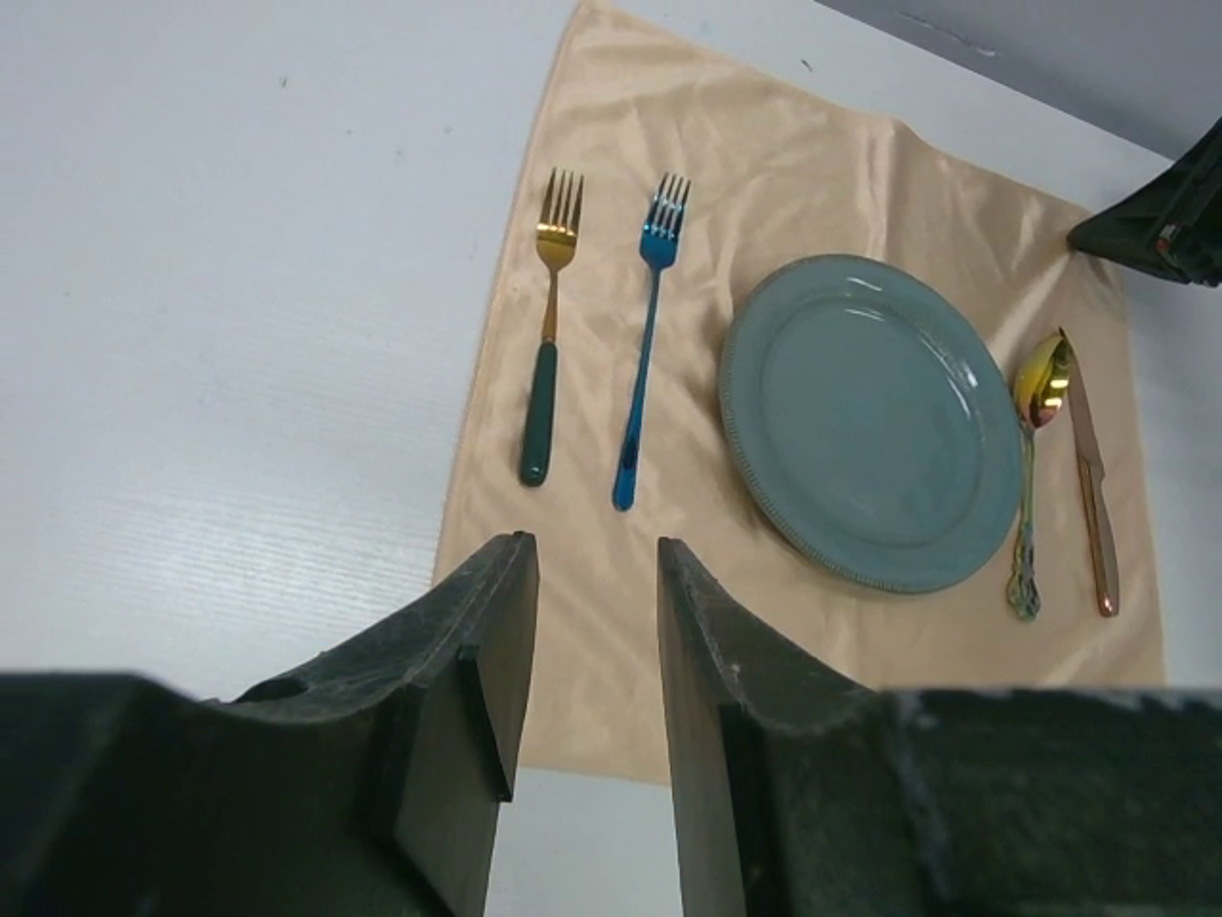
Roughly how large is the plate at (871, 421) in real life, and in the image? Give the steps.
Real span ≈ 21.8 cm
Edge pixels: (787, 266), (954, 581)
Span in the image = √((954 - 787)² + (581 - 266)²) = 357 px
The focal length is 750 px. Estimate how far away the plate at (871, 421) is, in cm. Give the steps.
Depth = focal length · real span / span in the image = 750 · 21.8 / 357 = 45.8 cm
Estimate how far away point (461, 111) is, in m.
0.446
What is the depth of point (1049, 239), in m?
0.591
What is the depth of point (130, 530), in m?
0.325
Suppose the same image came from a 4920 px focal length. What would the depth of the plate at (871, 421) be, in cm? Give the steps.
Depth = focal length · real span / span in the image = 4920 · 21.8 / 357 = 300.4 cm
